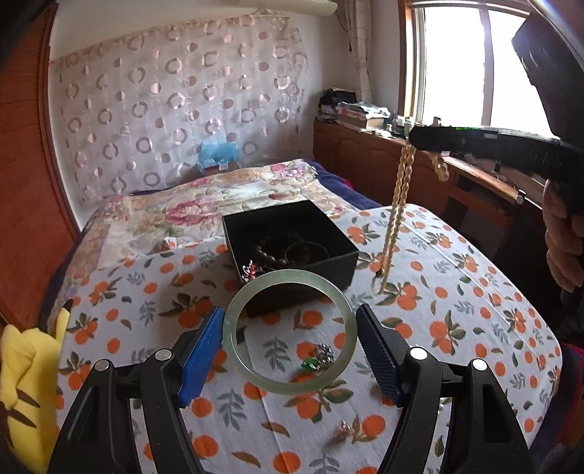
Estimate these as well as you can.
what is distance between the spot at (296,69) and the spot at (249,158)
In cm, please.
Around 99.4 cm.
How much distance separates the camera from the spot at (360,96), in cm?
About 180.0 cm from the camera.
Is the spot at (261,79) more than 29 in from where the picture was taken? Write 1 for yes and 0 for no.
1
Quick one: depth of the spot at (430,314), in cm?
About 22.9 cm from the camera.
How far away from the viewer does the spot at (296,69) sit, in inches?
About 68.3 in.
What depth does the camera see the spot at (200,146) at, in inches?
Looks like 71.4 in.
